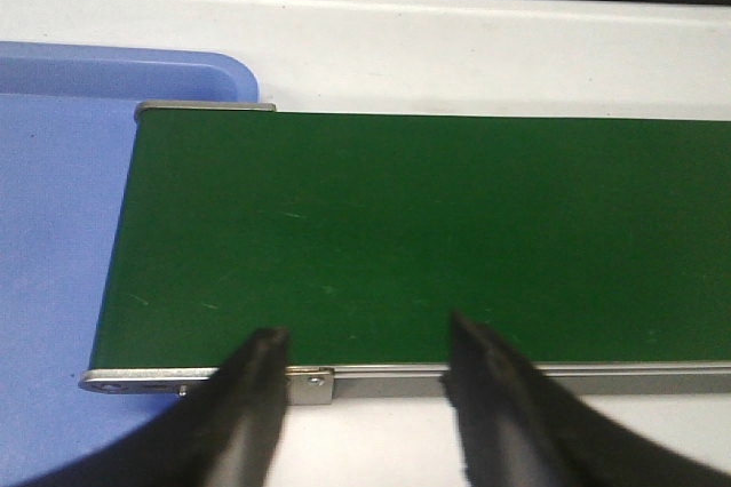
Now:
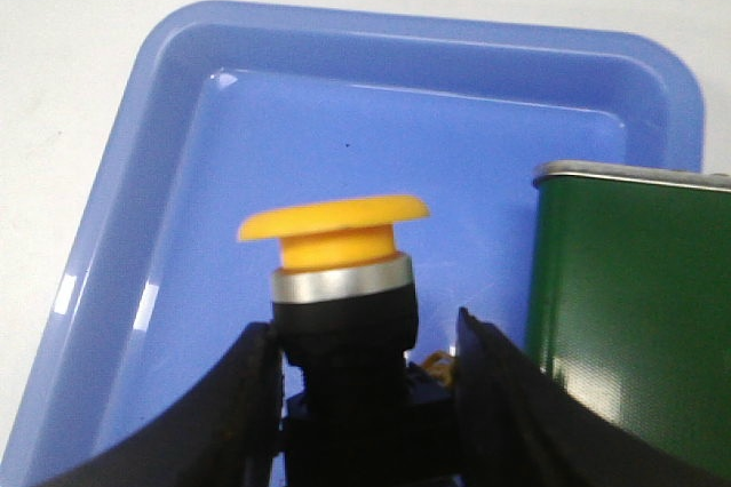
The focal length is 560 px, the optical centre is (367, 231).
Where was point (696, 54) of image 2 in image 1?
[271, 72]
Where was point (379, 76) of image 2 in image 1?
[52, 89]
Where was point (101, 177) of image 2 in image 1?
out of view
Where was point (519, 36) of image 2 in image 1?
[145, 55]
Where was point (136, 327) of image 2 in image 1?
out of view
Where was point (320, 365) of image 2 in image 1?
moved
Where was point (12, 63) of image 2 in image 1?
out of view
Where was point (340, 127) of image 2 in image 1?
[22, 126]
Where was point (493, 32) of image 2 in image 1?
[127, 53]
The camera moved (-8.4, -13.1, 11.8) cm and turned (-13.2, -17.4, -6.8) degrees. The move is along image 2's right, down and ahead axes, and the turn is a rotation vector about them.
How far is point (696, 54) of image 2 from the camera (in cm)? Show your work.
Same point in image 1: (271, 72)
Lens distortion: small
With the camera's turn undone = (271, 72) rotated by (13.2, 17.4, 6.8) degrees = (472, -82)
Shift in x = 472 - 696 = -224 px
Pixels from centre = 472 - 367 = 105 px
Depth = (focal length · move right - pixels from centre · move ahead) / shift = (560 · (-8.4) - 105 · 11.8) / (-224) = (-4704 - 1239) / (-224) = -5943 / (-224) = 26.5 cm
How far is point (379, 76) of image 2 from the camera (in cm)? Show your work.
Same point in image 1: (52, 89)
Lens distortion: small
With the camera's turn undone = (52, 89) rotated by (13.2, 17.4, 6.8) degrees = (256, -62)
Shift in y = -62 - 76 = -138 px
Pixels from centre = -62 - 231 = -293 px
Depth = (focal length · move down - pixels from centre · move ahead) / shift = (560 · (-13.1) - (-293) · 11.8) / (-138) = (-7336 - (-3457.4)) / (-138) = -3878.6 / (-138) = 28.1 cm
